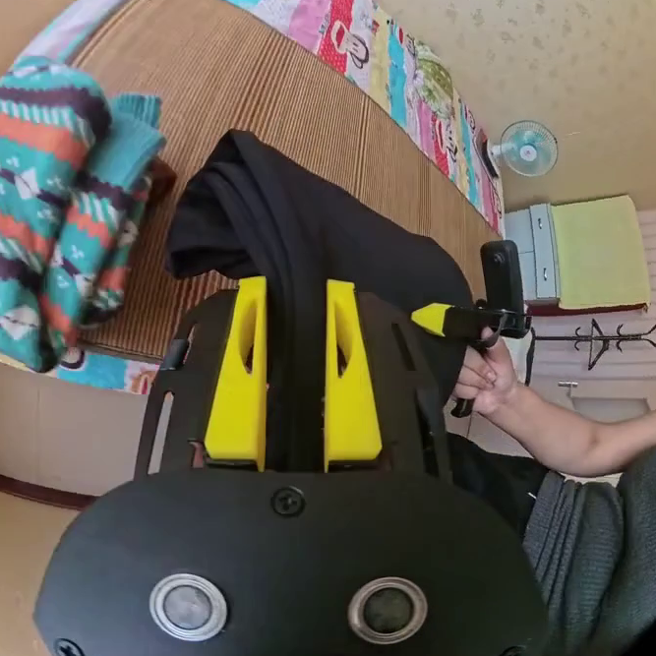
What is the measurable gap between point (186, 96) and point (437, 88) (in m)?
1.222

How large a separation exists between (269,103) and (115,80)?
13.13 inches

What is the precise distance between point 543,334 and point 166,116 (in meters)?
3.491

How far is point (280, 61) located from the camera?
469mm

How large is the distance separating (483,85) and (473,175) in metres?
0.639

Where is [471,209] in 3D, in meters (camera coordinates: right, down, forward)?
(0.748, -0.572, 1.229)

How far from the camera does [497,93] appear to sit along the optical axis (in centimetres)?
114.4

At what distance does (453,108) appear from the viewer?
115.6 centimetres

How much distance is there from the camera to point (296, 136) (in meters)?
0.529

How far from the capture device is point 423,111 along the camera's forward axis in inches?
36.71

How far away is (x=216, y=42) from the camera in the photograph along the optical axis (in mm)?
357

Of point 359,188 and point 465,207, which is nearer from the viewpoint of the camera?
point 359,188

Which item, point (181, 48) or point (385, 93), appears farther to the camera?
point (385, 93)

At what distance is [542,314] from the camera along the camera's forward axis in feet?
8.236

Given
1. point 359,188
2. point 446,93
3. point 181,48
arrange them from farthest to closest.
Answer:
point 446,93, point 359,188, point 181,48

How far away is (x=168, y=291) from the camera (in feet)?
1.313

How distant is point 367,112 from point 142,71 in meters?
0.647

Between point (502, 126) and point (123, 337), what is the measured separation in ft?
7.710

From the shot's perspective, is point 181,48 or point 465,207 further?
point 465,207

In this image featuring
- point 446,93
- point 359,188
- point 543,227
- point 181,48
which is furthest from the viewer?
point 543,227

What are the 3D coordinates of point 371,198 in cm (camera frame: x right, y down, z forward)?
(12.6, -35.6, 71.2)

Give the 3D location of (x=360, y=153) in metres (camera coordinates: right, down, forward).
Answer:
(0.100, -0.479, 0.672)

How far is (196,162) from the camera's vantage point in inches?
15.21
